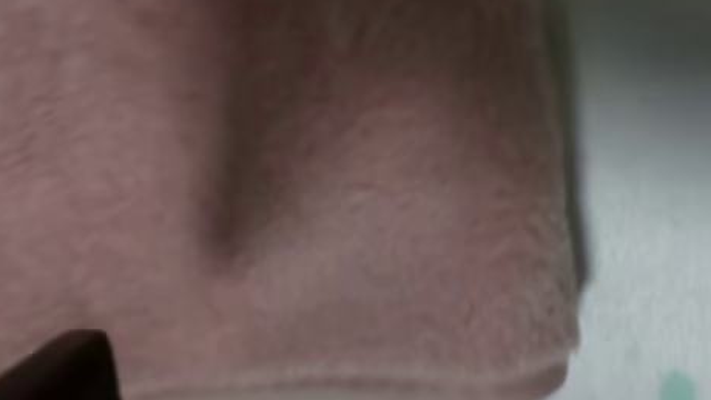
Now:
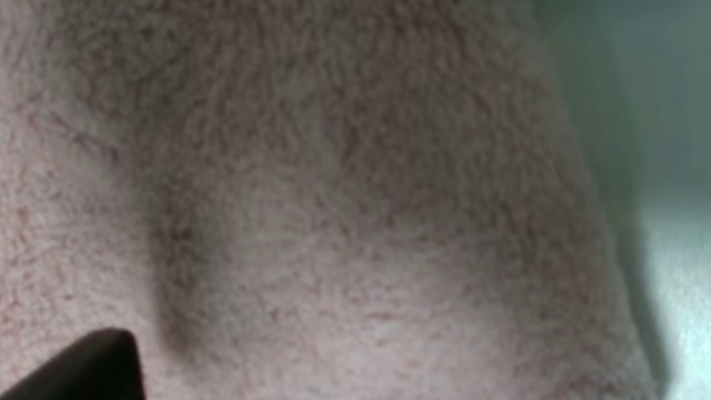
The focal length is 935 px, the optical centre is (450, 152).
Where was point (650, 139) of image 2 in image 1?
[607, 68]
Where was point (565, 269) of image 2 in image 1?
[520, 166]
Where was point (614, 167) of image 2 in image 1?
[575, 88]
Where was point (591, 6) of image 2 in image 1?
out of view
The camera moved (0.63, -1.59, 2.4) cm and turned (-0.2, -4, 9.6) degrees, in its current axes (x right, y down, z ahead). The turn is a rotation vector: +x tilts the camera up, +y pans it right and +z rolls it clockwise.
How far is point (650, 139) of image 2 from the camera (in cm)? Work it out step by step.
In image 1: (607, 68)
Lens distortion: small
With the camera's turn undone = (607, 68) rotated by (0.2, 4, -9.6) degrees = (658, 33)
Shift in y = 33 - 139 = -106 px
Pixels from centre = 33 - 152 = -119 px
Depth = (focal length · move down - pixels from centre · move ahead) / shift = (935 · (-1.59) - (-119) · 2.4) / (-106) = (-1486.65 - (-285.6)) / (-106) = -1201.05 / (-106) = 11.3 cm
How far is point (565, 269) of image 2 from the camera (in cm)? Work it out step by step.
In image 1: (520, 166)
Lens distortion: small
With the camera's turn undone = (520, 166) rotated by (0.2, 4, -9.6) degrees = (587, 145)
Shift in y = 145 - 269 = -124 px
Pixels from centre = 145 - 152 = -7 px
Depth = (focal length · move down - pixels from centre · move ahead) / shift = (935 · (-1.59) - (-7) · 2.4) / (-124) = (-1486.65 - (-16.8)) / (-124) = -1469.85 / (-124) = 11.9 cm
